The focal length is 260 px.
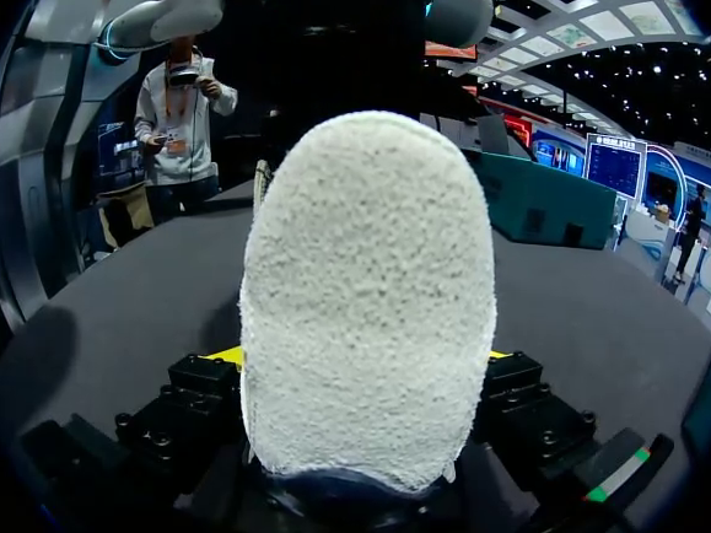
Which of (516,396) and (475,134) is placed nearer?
(516,396)

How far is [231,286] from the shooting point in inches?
8.77

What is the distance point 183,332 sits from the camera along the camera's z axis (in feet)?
0.522

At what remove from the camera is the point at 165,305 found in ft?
0.597

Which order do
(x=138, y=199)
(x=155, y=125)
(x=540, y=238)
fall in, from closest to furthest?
(x=540, y=238) → (x=155, y=125) → (x=138, y=199)

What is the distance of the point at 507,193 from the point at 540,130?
24.317ft

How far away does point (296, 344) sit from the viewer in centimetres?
5.1

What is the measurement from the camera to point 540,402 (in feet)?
0.183

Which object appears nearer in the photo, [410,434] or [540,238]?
[410,434]

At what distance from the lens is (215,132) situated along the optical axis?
2135 mm

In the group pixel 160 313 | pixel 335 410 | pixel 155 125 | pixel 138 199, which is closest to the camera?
pixel 335 410

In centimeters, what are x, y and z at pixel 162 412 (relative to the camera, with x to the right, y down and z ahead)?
(-5.3, 4.2, 4.9)

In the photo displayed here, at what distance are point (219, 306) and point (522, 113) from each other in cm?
783.9

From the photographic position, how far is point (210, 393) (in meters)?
0.066

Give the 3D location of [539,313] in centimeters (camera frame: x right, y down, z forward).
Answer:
(17.9, 4.9, 20.5)

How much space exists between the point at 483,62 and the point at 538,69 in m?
1.628

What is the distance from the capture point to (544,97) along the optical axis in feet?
15.346

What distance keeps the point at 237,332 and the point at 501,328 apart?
0.677 ft

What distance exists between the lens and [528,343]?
6.67 inches

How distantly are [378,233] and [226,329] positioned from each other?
165mm

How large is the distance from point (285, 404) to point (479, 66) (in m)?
7.577

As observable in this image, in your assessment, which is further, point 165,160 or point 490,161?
point 165,160

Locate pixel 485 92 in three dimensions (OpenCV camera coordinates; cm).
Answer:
(342.4, -443.5, 501.4)
